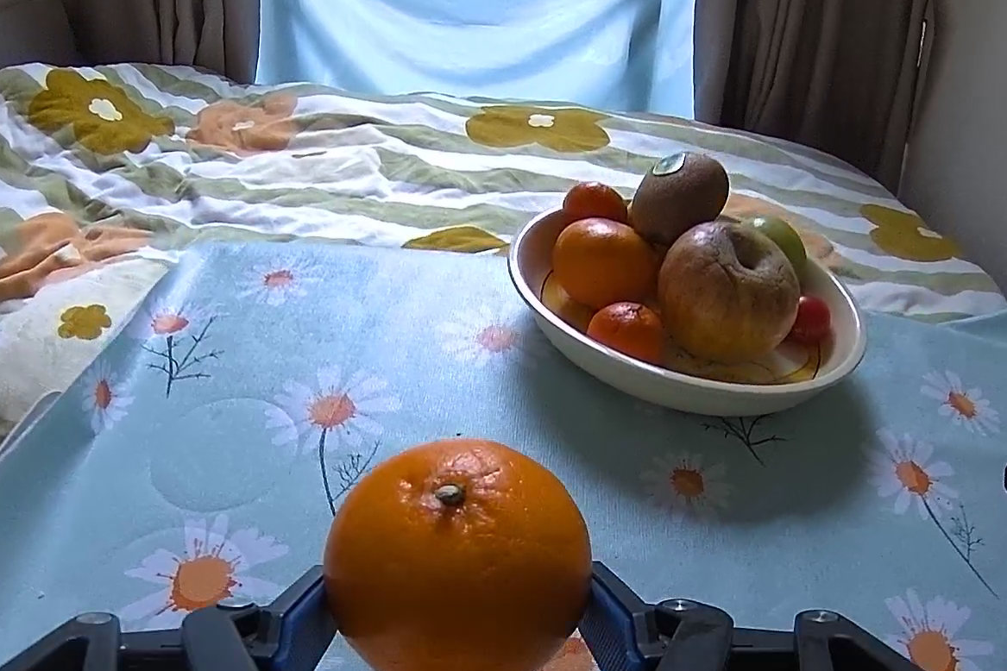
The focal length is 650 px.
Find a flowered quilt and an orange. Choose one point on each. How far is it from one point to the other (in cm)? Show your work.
Flowered quilt: at (59, 191), depth ≈ 87.1 cm
Orange: at (456, 552), depth ≈ 11.3 cm
Offset across the image ≈ 79.1 cm
Depth offset = 87.1 - 11.3 = 75.8 cm
Distance = sqrt(offset across the image^2 + depth offset^2) = sqrt(79.1^2 + 75.8^2) = 109.6 cm
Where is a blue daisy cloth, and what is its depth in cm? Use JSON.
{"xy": [188, 474], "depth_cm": 26.0}
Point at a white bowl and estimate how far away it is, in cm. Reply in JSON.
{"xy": [657, 385], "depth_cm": 26.2}
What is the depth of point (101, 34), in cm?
122.6
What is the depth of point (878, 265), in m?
0.783
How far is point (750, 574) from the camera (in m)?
0.224
